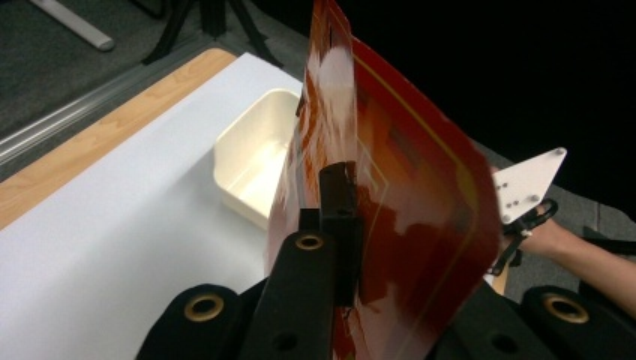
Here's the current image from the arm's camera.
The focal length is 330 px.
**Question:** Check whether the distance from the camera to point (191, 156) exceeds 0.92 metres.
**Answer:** No

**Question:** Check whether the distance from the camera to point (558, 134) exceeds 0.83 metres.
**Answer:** Yes

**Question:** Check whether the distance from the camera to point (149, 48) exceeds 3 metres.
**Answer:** No

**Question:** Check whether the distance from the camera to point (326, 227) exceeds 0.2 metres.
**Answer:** No

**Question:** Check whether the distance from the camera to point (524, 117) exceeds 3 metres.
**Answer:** No

